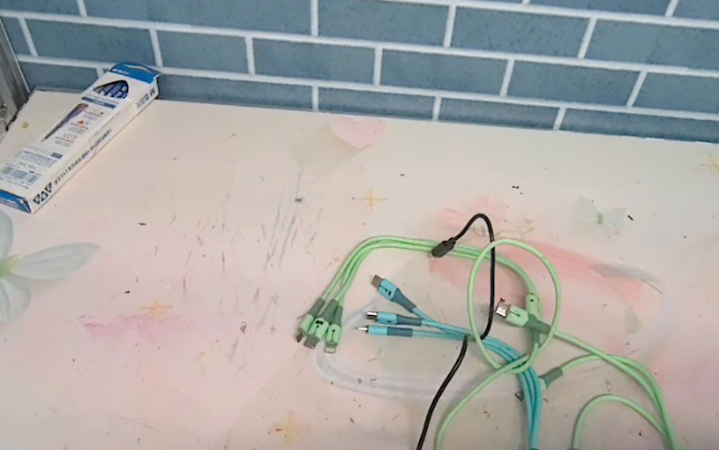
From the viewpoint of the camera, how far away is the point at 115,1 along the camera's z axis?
0.593m

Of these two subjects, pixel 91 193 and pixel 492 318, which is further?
pixel 91 193

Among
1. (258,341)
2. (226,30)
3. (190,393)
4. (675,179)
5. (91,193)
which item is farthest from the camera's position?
(226,30)

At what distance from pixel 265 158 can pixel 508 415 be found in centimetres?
30.5

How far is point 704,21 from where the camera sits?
56.8 centimetres

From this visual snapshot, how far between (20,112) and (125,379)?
1.058 ft

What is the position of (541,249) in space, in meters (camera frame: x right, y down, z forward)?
(0.146, 0.024, 0.482)

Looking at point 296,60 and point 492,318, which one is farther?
point 296,60

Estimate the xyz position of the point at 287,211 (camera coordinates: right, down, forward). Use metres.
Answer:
(-0.060, -0.004, 0.500)

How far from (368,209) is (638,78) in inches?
11.81

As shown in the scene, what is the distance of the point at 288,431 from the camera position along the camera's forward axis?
0.354m

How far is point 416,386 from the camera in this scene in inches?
15.08

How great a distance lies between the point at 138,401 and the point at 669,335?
37.3 centimetres

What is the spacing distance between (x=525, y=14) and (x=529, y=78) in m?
0.058

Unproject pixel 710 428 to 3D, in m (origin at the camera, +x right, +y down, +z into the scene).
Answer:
(0.229, 0.126, 0.370)

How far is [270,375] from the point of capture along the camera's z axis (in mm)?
384

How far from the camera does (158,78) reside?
0.606 m

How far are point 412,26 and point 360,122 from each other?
0.299ft

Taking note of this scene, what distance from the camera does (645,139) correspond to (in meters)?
0.598

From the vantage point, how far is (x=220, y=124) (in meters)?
0.584

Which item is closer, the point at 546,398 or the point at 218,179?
the point at 546,398

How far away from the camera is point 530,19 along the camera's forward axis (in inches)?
22.70

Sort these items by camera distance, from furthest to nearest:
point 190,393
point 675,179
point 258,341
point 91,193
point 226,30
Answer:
1. point 226,30
2. point 675,179
3. point 91,193
4. point 258,341
5. point 190,393
